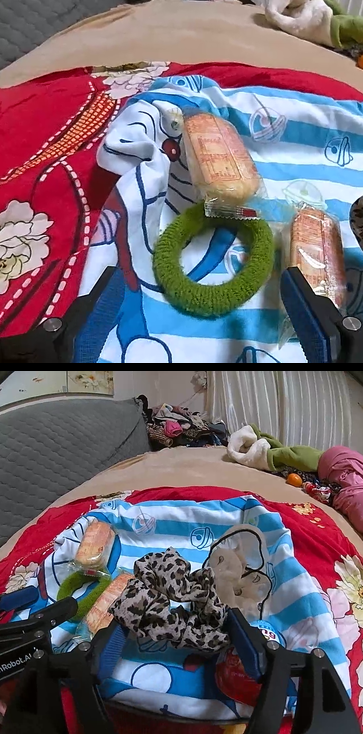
Who's farther from the camera here, the large wrapped cake at pixel x=217, y=160 or the blue-striped cartoon cloth at pixel x=294, y=118?
(1) the blue-striped cartoon cloth (2) the large wrapped cake
-> 1
Along the viewing direction, how far away is the smaller wrapped cake at pixel x=316, y=250?
(1) 0.138 m (2) 0.288 m (3) 0.066 m (4) 0.601 m
-> 1
depth from camera for the spot at pixel x=161, y=353
(1) 0.066 m (2) 0.109 m (3) 0.040 m
-> 2
If you measured from the camera, would the spot at pixel x=218, y=227 or the spot at pixel x=180, y=342 be closer?
(1) the spot at pixel x=218, y=227 (2) the spot at pixel x=180, y=342
-> 2
Which is closest to the camera between the spot at pixel x=224, y=159 and the spot at pixel x=121, y=60?
(1) the spot at pixel x=224, y=159 (2) the spot at pixel x=121, y=60
-> 1
Depth reading at the spot at pixel x=272, y=227?
(1) 0.059 m (2) 0.125 m (3) 0.086 m (4) 0.181 m
-> 4
Depth reading at the spot at pixel x=252, y=318?
(1) 0.136 m (2) 0.246 m
-> 1
Please compute the straight-line distance between the blue-striped cartoon cloth at pixel x=294, y=118 and the large wrapped cake at pixel x=217, y=160.
(1) 0.051 m (2) 0.111 m
-> 2
